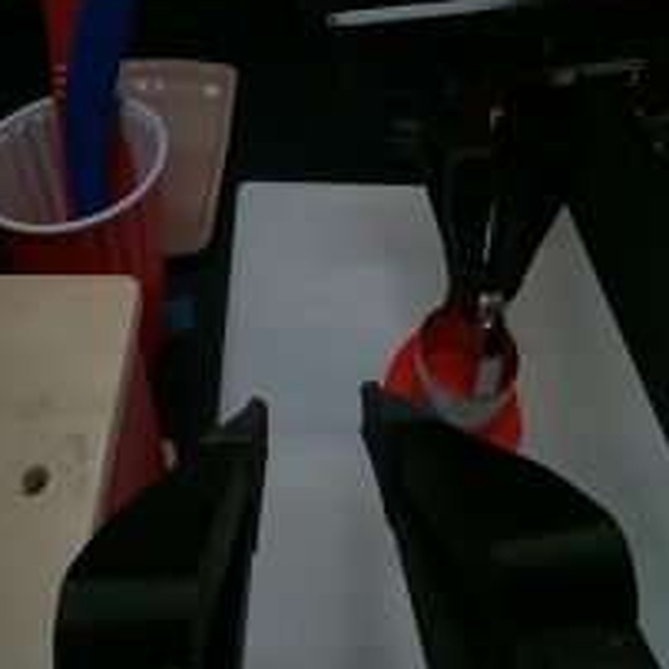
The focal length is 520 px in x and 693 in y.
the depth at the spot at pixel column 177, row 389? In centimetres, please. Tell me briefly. It's 31.1cm away.
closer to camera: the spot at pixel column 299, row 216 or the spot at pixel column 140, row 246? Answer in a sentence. It looks like the spot at pixel column 140, row 246 is nearer.
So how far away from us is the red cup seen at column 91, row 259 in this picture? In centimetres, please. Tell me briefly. About 23.7cm from the camera.
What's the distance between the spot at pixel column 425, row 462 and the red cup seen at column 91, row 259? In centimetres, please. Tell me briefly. Somewhere around 19.6cm.
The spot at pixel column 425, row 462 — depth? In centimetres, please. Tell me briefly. 9.9cm or so.
